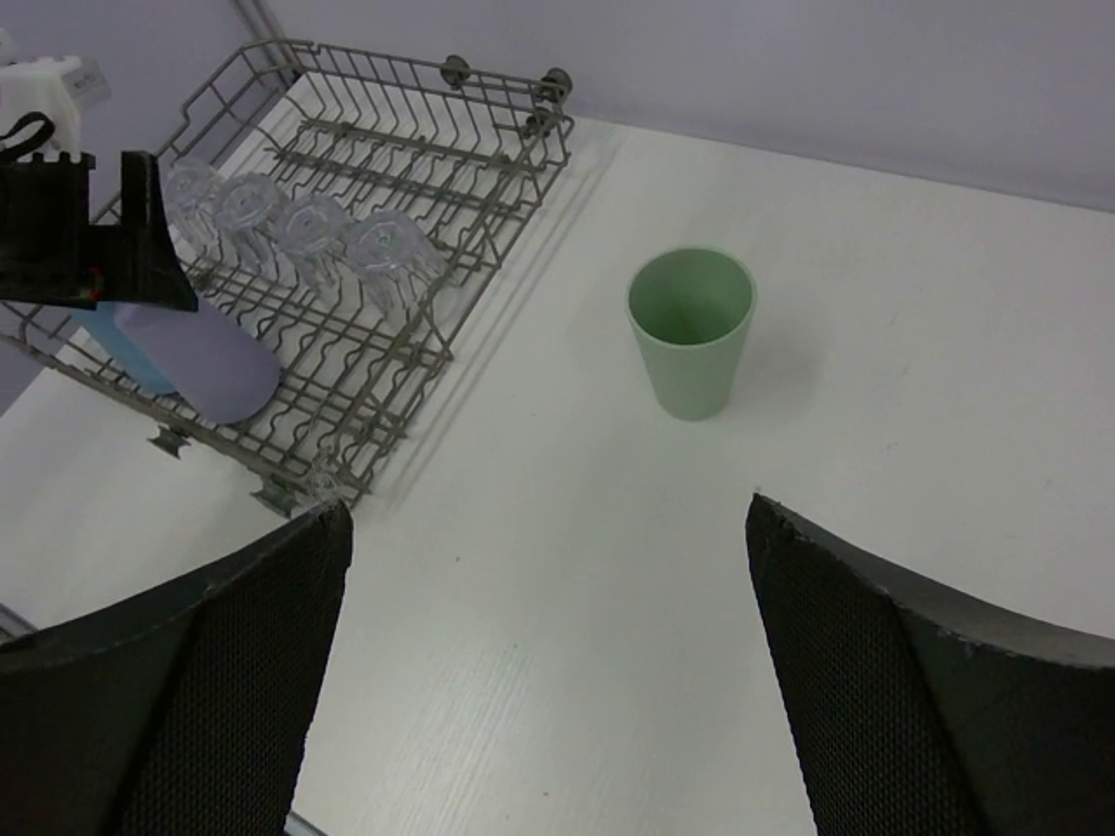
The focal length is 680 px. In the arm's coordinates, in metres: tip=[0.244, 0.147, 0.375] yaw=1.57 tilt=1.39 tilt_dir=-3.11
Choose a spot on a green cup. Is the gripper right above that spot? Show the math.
Green cup: at (690, 300)
Where the gripper would land: (653, 713)
Error right in the picture ≈ 0.057 m
Error up in the picture ≈ 0.278 m
Picture right, in the arm's axes = (cos(yaw), sin(yaw)) = (cos(1.57), sin(1.57)) = (0.001, 1.000)
Picture up, in the arm's axes = (-sin(yaw), cos(yaw)) = (-1.000, 0.001)
Move = error right × picture right + error up × picture up = 0.057 × (0.001, 1.000) + 0.278 × (-1.000, 0.001) = (-0.278, 0.057) m
Target = tip + move = (0.244, 0.147) + (-0.278, 0.057) = (-0.034, 0.204) m
Length of the move = √((-0.278)² + 0.057²) = 0.284 m
Lined up (within 0.02 m)? 0.284 ≥ 0.02, so no
